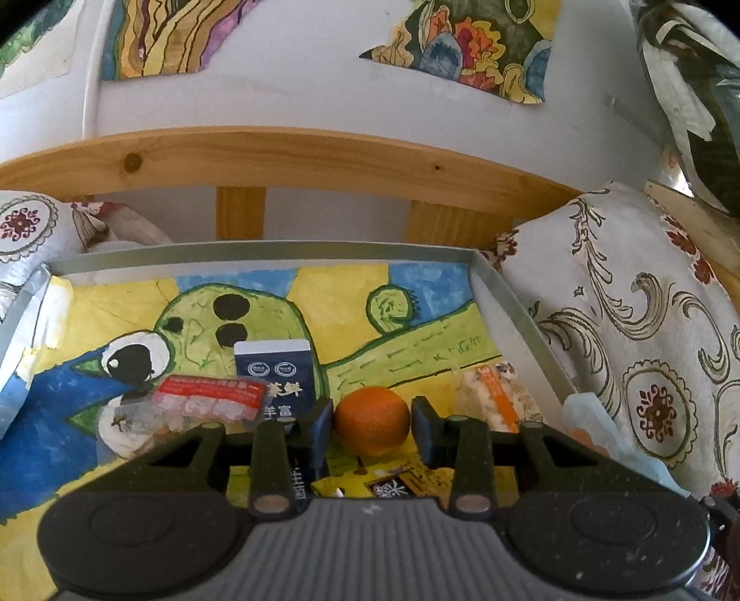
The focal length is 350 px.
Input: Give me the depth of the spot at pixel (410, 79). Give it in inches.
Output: 11.9
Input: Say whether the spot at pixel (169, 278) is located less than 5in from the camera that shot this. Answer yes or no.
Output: no
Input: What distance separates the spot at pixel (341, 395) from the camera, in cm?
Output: 18.4
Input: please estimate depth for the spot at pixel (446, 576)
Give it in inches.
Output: 1.6
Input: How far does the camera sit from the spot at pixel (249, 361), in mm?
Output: 183
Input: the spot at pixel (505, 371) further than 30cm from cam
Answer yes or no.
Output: no
